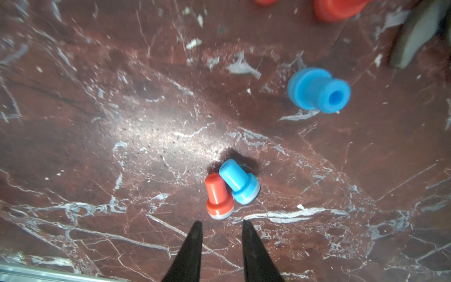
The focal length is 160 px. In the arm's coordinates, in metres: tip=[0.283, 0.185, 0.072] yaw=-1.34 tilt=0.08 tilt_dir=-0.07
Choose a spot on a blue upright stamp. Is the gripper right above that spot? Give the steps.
Blue upright stamp: at (316, 90)
Where the gripper would land: (221, 177)
Gap right in the image ≈ 0.056 m
Gap up in the image ≈ 0.072 m
Image right, in the arm's axes = (cos(yaw), sin(yaw)) = (cos(-1.34), sin(-1.34)) = (0.229, -0.973)
Image up, in the arm's axes = (-sin(yaw), cos(yaw)) = (0.973, 0.229)
Move = gap right * image right + gap up * image up = 0.056 * (0.229, -0.973) + 0.072 * (0.973, 0.229) = (0.083, -0.038) m
Goal = tip + move = (0.283, 0.185) + (0.083, -0.038) = (0.366, 0.147) m
Distance to move = sqrt(0.083^2 + (-0.038)^2) = 0.091 m
Lined up (within 0.02 m)? 0.091 >= 0.02, so no
